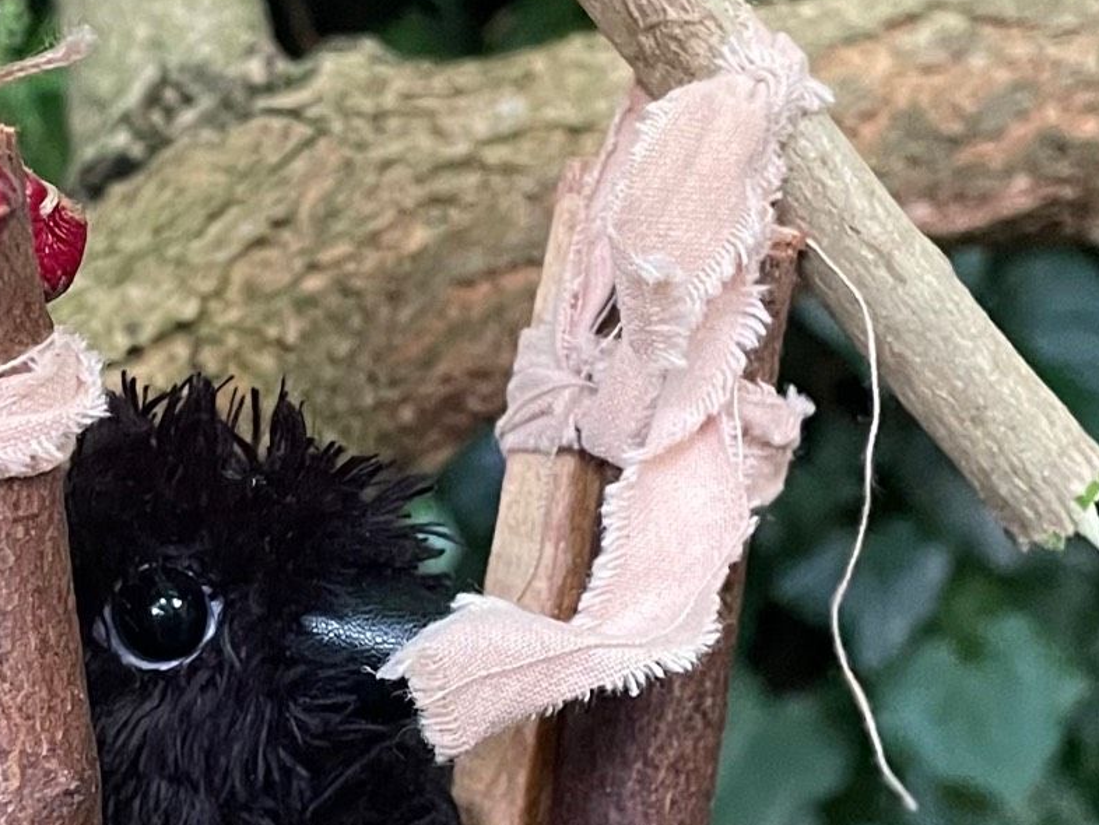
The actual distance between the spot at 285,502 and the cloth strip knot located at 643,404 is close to 44 mm.
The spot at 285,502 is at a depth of 357 mm.
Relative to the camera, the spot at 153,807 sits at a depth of 335 mm.
